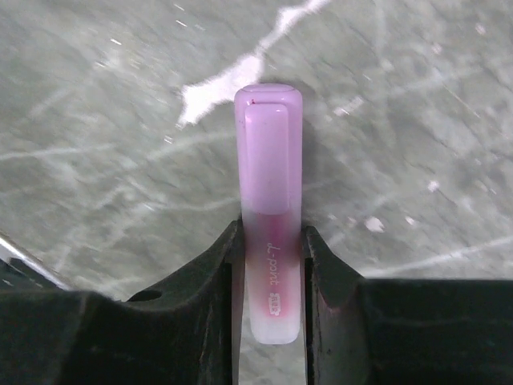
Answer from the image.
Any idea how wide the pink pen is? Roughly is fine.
Approximately 22 mm.
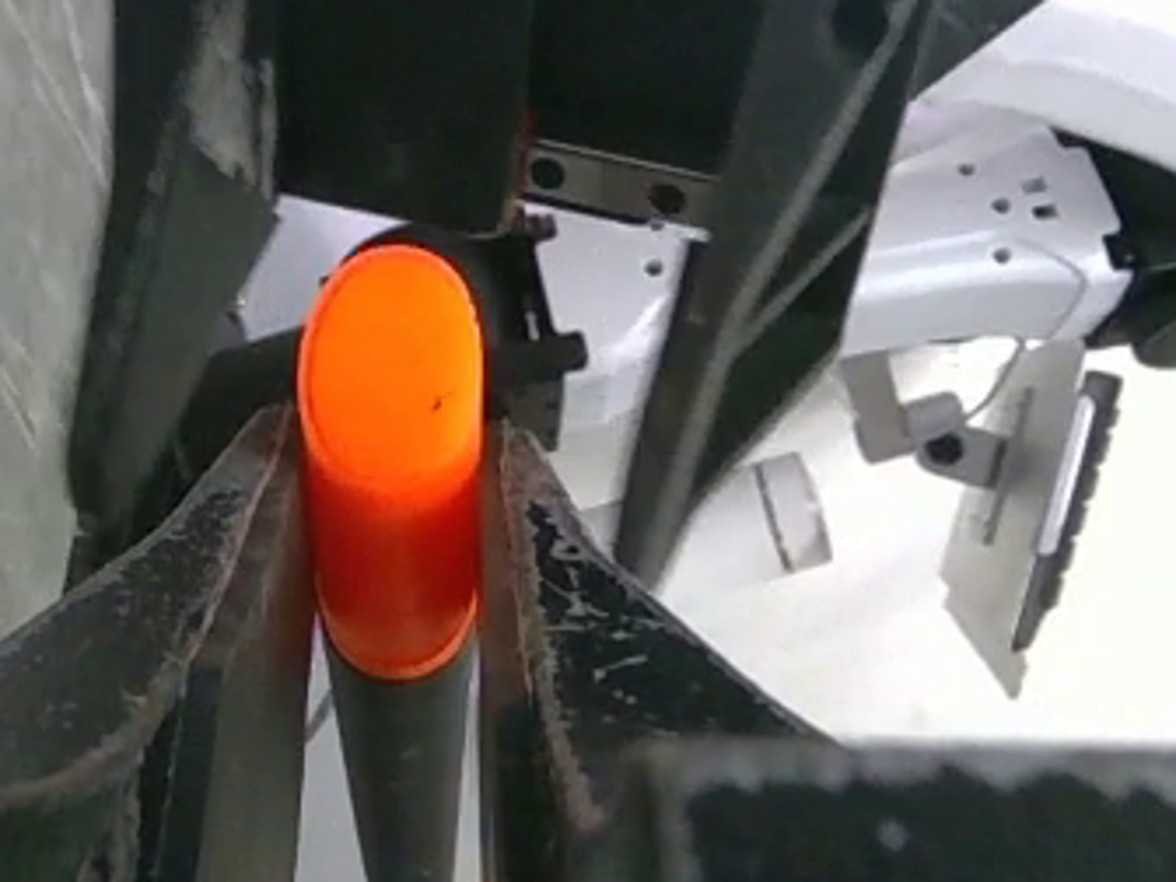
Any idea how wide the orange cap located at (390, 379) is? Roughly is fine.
Approximately 14 mm.
